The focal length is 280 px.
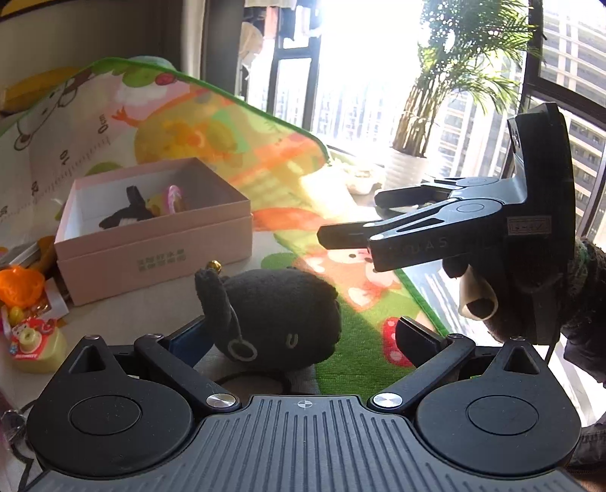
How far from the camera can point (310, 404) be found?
0.200 ft

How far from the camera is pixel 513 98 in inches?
49.79

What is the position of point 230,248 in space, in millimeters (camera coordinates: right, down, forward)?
(-75, -1, 286)

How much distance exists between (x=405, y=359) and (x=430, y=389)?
0.164 m

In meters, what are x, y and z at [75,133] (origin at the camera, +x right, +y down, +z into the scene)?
(-0.453, -0.230, 0.391)

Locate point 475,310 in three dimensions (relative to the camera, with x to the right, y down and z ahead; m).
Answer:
(0.128, 0.046, 0.181)

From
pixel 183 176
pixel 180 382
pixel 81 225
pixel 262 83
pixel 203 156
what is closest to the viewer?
pixel 180 382

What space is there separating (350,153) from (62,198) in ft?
8.193

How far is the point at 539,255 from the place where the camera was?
0.131 meters

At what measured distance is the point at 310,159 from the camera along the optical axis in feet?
1.668

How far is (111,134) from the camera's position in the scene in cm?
40.8

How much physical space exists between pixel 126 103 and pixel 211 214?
1.290 feet

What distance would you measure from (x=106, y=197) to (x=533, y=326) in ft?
1.658

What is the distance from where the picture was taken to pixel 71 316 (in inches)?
7.53

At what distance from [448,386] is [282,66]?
137.71 inches

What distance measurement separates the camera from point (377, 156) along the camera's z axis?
7.894 ft

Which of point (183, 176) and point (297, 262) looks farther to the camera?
point (183, 176)

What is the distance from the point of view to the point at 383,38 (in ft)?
5.551

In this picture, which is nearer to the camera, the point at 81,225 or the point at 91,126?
the point at 81,225

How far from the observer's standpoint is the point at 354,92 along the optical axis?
2.304 m

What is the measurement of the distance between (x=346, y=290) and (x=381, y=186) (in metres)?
1.968

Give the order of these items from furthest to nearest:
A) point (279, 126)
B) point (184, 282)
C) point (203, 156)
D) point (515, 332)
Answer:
point (279, 126)
point (203, 156)
point (184, 282)
point (515, 332)

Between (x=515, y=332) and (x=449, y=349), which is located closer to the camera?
(x=449, y=349)
